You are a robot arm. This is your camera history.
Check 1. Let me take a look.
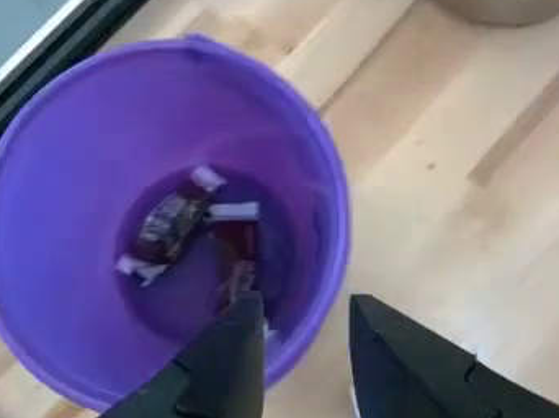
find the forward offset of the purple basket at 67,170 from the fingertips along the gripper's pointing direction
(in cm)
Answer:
Approx. 14.5cm
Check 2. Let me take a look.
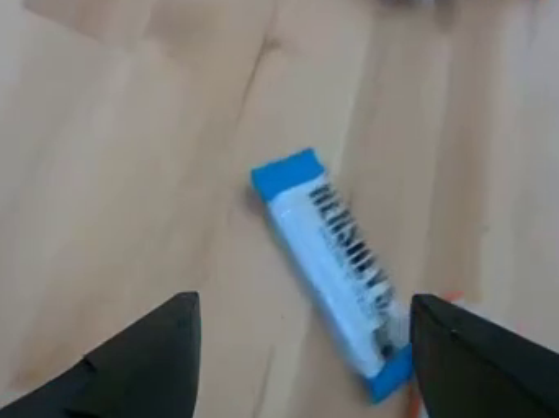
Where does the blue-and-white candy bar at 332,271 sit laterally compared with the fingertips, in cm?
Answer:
Right by 1.5cm
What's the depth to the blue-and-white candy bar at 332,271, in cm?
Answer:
Approx. 18.8cm
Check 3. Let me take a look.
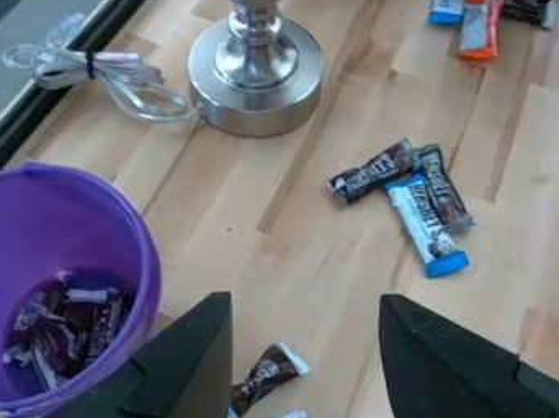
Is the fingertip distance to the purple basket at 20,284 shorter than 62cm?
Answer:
Yes
